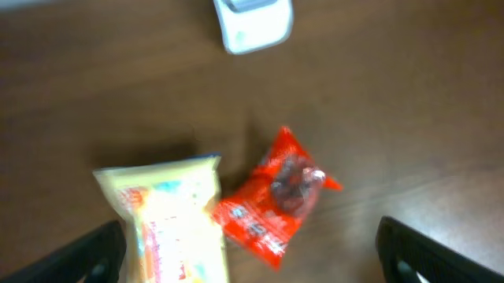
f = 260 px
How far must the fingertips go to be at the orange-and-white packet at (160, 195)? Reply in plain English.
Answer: The gap between the jaw tips and the orange-and-white packet at (160, 195) is about 8.8 inches.
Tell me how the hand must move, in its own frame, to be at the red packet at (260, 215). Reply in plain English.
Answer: In the tool frame, the offset from the fingertips to the red packet at (260, 215) is 0.4 inches to the right, 5.7 inches down and 6.6 inches forward.
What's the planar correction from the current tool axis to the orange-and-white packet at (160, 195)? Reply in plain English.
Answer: The sideways and vertical offset from the gripper's axis to the orange-and-white packet at (160, 195) is 4.1 inches to the left and 4.4 inches down.
